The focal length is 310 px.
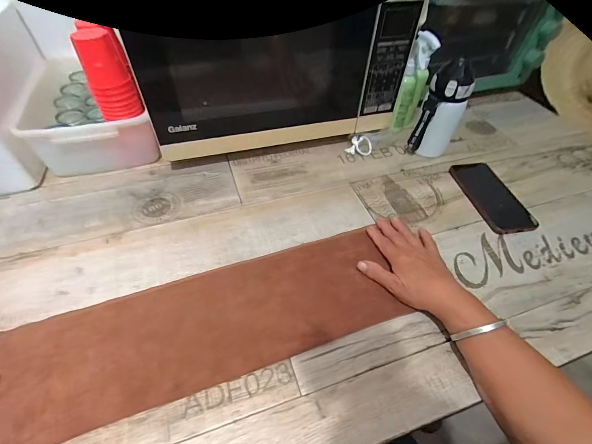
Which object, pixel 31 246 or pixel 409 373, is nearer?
pixel 409 373

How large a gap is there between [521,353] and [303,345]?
22.7 centimetres

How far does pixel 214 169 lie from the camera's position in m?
0.574

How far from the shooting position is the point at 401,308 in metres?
0.381

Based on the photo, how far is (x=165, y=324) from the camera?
36.5 cm

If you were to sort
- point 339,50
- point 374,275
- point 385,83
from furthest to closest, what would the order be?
point 339,50
point 385,83
point 374,275

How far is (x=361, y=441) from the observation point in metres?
0.305

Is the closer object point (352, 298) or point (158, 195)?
point (352, 298)

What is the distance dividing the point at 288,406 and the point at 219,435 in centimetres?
7.4

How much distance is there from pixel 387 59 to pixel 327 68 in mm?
204

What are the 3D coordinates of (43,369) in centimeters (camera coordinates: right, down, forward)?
(-27.7, 16.2, 33.8)

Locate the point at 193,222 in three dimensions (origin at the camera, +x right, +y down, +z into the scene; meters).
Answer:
(-0.161, 0.001, 0.485)

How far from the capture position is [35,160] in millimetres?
511

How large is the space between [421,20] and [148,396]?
0.637 meters

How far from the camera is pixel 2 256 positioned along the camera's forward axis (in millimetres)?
438

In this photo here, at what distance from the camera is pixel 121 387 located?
12.64 inches

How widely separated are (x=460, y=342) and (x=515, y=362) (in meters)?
0.051

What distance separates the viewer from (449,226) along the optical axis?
1.633ft

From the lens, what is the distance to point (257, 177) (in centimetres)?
56.4

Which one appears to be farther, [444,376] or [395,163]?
[395,163]

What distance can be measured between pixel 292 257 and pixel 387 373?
18.5cm

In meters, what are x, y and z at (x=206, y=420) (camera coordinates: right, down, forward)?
(-0.092, 0.205, 0.317)

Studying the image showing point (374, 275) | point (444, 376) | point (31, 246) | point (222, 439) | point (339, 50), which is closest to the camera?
point (222, 439)
